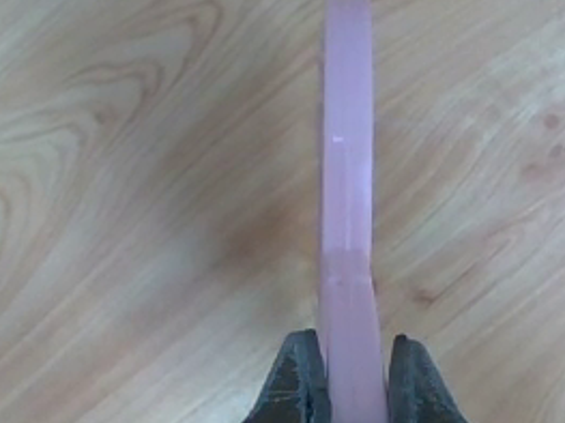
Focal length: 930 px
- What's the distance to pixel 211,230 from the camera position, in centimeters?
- About 33.4 centimeters.
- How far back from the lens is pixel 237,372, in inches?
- About 13.3 inches.
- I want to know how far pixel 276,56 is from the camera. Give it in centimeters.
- About 32.9 centimeters.
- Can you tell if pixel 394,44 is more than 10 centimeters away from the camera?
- Yep.
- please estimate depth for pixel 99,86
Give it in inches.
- About 13.1 inches.
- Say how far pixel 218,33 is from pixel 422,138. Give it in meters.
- About 0.080 meters.
